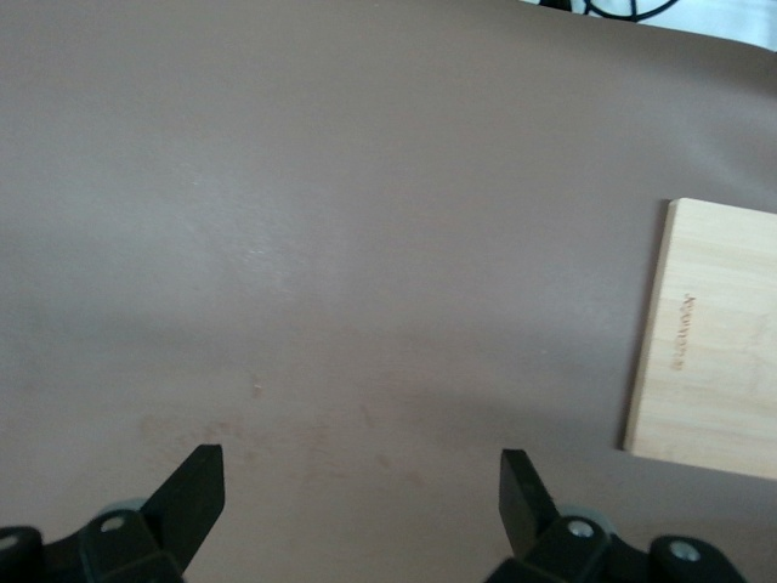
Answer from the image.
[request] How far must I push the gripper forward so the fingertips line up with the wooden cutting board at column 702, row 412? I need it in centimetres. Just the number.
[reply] 26.3
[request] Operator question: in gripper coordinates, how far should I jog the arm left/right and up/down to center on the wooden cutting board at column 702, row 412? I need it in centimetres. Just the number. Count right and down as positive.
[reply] 29.7, 6.8
